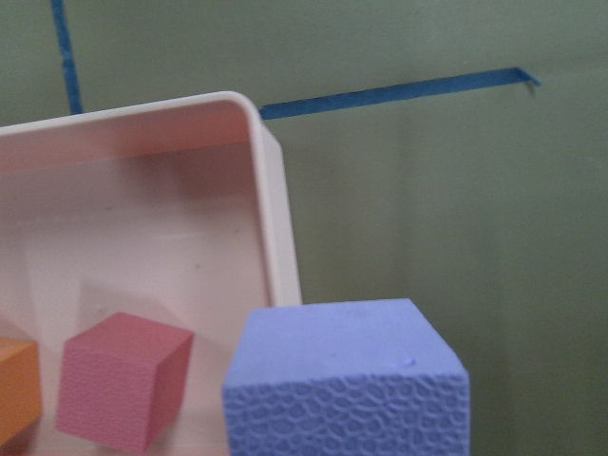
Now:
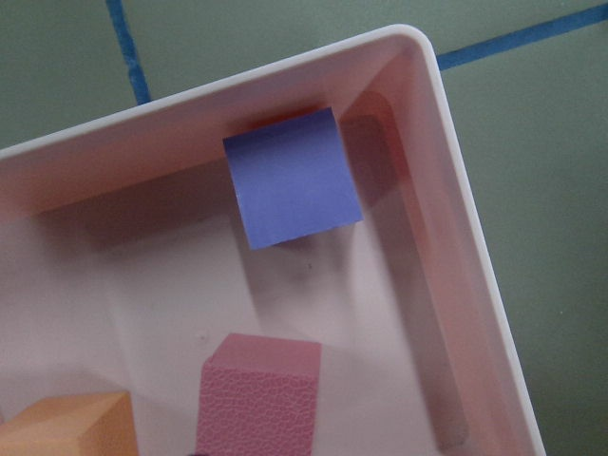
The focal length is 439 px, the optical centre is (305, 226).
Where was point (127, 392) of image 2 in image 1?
[35, 343]
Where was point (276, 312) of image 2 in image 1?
[163, 299]
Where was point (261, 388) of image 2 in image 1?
[111, 368]
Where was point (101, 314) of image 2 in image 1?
[20, 274]
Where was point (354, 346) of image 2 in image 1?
[225, 341]
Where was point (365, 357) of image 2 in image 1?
[232, 352]
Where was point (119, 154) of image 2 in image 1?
[15, 151]
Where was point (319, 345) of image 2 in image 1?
[191, 333]
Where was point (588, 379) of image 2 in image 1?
hidden
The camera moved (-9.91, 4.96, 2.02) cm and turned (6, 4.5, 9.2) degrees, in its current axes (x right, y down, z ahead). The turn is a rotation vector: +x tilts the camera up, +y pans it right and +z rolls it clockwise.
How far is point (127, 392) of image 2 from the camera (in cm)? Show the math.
Same point in image 1: (35, 343)
Lens distortion: small
With the camera's turn undone = (35, 343) rotated by (-6, -4.5, -9.2) degrees = (1, 451)
Parallax in x = 1 - 127 = -126 px
Pixels from centre = 1 - 305 = -304 px
Depth = (focal length * move right - pixels from centre * move ahead) / parallax = (439 * (-9.91) - (-304) * 2.02) / (-126) = (-4350.49 - (-614.08)) / (-126) = -3736.41 / (-126) = 29.7 cm
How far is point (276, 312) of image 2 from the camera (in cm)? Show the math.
Same point in image 1: (163, 299)
Lens distortion: small
With the camera's turn undone = (163, 299) rotated by (-6, -4.5, -9.2) degrees = (138, 376)
Parallax in x = 138 - 276 = -138 px
Pixels from centre = 138 - 305 = -167 px
Depth = (focal length * move right - pixels from centre * move ahead) / parallax = (439 * (-9.91) - (-167) * 2.02) / (-138) = (-4350.49 - (-337.34)) / (-138) = -4013.15 / (-138) = 29.1 cm
